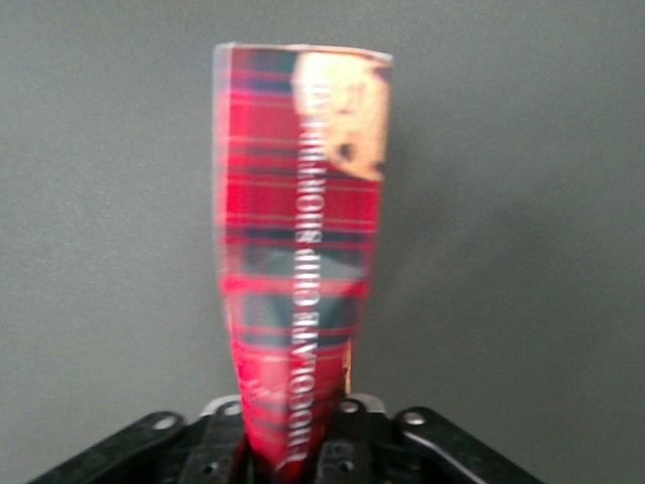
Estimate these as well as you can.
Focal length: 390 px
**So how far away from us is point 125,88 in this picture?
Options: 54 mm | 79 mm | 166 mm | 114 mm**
166 mm

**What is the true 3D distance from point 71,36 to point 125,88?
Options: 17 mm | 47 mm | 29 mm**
29 mm

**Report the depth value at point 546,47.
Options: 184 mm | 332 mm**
184 mm

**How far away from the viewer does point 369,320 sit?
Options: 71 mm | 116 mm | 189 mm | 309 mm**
189 mm

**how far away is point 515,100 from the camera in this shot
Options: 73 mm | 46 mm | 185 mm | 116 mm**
185 mm

